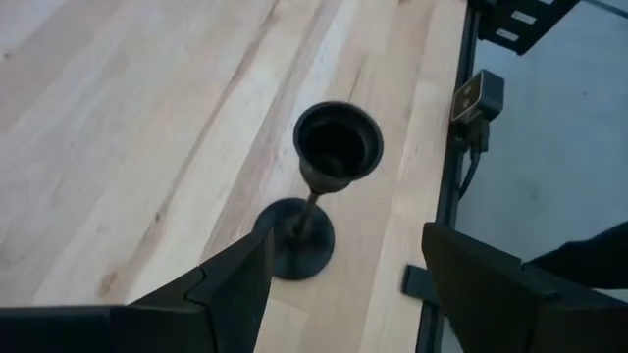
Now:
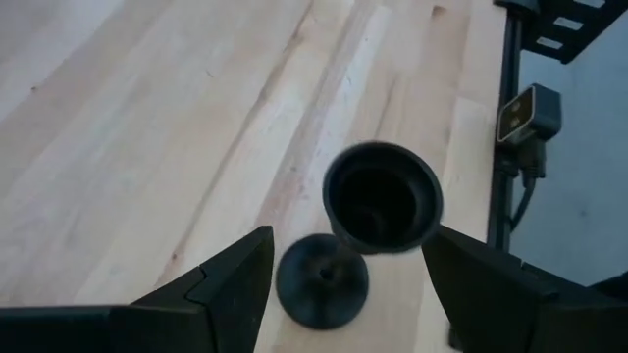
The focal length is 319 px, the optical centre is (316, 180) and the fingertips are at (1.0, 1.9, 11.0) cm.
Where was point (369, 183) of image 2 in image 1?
[331, 135]
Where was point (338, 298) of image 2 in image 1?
[307, 250]
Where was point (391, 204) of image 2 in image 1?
[347, 153]
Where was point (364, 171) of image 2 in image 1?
[327, 125]
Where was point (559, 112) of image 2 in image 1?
[502, 95]
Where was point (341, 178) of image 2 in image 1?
[309, 129]
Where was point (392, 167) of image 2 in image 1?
[348, 122]
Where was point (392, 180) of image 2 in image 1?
[348, 133]
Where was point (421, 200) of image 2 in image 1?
[368, 147]
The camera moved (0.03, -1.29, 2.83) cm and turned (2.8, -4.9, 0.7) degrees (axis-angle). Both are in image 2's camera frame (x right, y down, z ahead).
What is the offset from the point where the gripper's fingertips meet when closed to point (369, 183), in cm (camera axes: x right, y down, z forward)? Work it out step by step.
Match in image 1: (331, 135)
Lens distortion: small
Without the rotation = (331, 135) rotated by (-2.8, 4.9, -0.7) degrees = (358, 150)
Disparity in y = 150 - 183 = -33 px
Pixels from centre = 150 - 180 = -30 px
Depth = (focal length · move down - pixels from centre · move ahead) / disparity = (319 · (-1.29) - (-30) · 2.83) / (-33) = (-411.51 - (-84.9)) / (-33) = -326.61 / (-33) = 9.9 cm
Right of the camera = (x - centre x) · depth / focal length = (369 - 316) · 9.9 / 319 = 1.6 cm
Down from the camera = (y - centre y) · depth / focal length = (183 - 180) · 9.9 / 319 = 0.1 cm
From the fingertips = (right, down, depth) - fingertips = (1.6, 0.1, 9.9) - (1.0, 1.9, 11.0) = (0.6, -1.8, -1.1) cm
If I closed now, would that point be between the fingertips? no
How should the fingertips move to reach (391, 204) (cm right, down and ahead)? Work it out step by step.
Match in image 1: (347, 153)
Lens distortion: small
Without the rotation = (347, 153) rotated by (-2.8, 4.9, -0.7) degrees = (374, 168)
Disparity in y = 168 - 204 = -36 px
Pixels from centre = 168 - 180 = -12 px
Depth = (focal length · move down - pixels from centre · move ahead) / disparity = (319 · (-1.29) - (-12) · 2.83) / (-36) = (-411.51 - (-33.96)) / (-36) = -377.55 / (-36) = 10.5 cm
Right of the camera = (x - centre x) · depth / focal length = (391 - 316) · 10.5 / 319 = 2.5 cm
Down from the camera = (y - centre y) · depth / focal length = (204 - 180) · 10.5 / 319 = 0.8 cm
From the fingertips = (right, down, depth) - fingertips = (2.5, 0.8, 10.5) - (1.0, 1.9, 11.0) = (1.5, -1.1, -0.5) cm
If I closed now, would that point be between the fingertips? maybe
